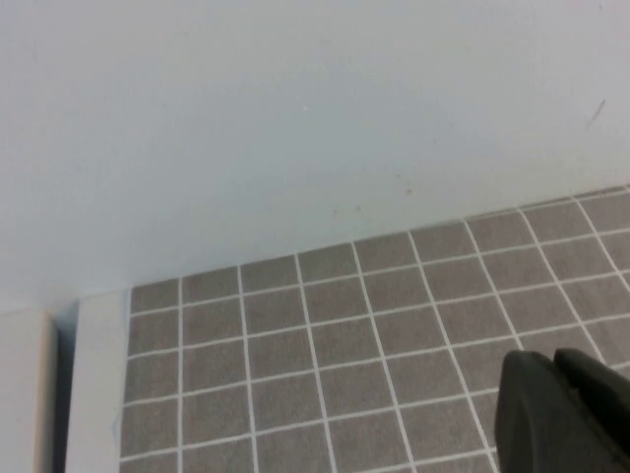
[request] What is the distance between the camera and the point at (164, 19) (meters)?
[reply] Depth: 0.371 m.
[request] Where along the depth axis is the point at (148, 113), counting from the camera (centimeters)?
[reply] Approximately 41.8 cm.
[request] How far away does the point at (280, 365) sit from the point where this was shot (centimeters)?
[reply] I'd say 47.4 cm.
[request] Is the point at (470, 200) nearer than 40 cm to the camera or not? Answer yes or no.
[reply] no
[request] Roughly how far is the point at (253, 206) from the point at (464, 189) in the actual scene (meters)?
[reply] Approximately 0.190 m.
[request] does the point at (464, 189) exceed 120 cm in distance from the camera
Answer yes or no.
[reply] no
